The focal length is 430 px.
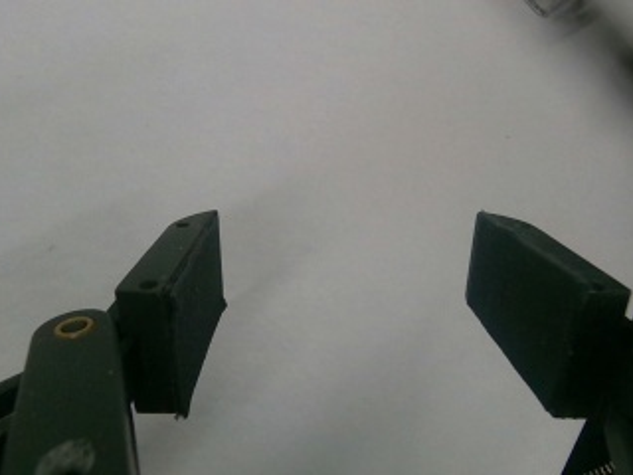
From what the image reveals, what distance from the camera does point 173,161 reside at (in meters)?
0.160

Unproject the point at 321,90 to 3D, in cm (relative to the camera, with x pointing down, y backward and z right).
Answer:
(-7.0, -20.4, 0.2)

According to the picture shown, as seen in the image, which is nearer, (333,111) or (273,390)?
(273,390)

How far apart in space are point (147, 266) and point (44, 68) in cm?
12.3

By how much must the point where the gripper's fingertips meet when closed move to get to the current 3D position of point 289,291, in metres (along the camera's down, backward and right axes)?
(0.018, -0.048, -0.016)

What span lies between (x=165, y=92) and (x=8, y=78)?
2.10 inches

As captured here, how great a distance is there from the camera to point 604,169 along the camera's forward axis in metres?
0.273

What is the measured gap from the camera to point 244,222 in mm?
163

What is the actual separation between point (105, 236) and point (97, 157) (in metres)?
0.030

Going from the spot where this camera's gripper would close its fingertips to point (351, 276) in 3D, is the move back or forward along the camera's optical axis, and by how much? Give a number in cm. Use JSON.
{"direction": "forward", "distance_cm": 6.1}

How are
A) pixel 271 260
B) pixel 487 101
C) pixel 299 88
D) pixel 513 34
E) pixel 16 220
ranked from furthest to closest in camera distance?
1. pixel 513 34
2. pixel 487 101
3. pixel 299 88
4. pixel 271 260
5. pixel 16 220

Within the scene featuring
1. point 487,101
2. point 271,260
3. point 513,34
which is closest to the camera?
point 271,260

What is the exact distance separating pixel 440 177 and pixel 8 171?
17.9cm

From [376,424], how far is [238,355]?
0.184 feet

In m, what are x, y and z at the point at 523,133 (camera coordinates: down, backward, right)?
(-0.061, -0.254, 0.121)

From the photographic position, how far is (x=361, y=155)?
7.81 inches

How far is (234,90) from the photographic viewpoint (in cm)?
18.4

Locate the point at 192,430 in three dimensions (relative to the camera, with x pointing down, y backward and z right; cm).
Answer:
(5.9, -13.0, -3.8)

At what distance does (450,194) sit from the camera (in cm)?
21.2

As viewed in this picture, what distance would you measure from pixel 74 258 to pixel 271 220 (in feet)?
0.230

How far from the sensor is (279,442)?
0.139m

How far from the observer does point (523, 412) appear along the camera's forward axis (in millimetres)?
182

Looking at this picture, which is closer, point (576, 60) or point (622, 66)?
point (576, 60)

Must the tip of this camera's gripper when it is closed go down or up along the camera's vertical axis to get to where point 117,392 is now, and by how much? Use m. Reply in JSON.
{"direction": "down", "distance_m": 0.018}

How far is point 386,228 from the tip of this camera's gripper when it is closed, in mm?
81

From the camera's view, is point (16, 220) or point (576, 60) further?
point (576, 60)

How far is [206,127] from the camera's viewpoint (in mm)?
172
